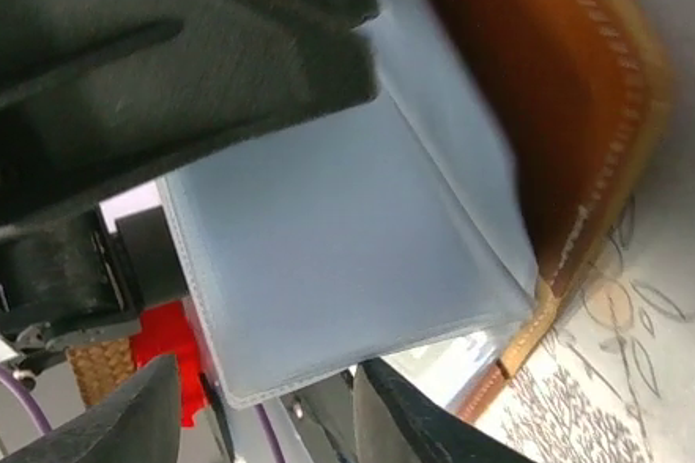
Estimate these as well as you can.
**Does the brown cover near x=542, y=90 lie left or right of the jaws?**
Right

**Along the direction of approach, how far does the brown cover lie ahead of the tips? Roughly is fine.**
17mm

